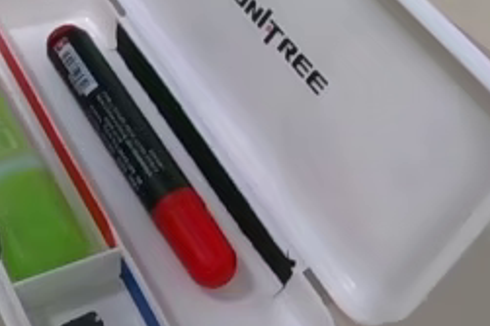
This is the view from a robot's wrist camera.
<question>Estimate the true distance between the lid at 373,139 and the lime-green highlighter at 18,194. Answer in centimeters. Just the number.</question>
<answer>11</answer>
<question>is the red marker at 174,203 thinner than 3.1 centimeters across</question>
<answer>yep</answer>
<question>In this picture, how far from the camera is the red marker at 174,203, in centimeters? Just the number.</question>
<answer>25</answer>
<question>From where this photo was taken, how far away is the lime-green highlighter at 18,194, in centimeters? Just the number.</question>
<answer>25</answer>
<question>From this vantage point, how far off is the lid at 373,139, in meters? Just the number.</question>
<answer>0.22</answer>
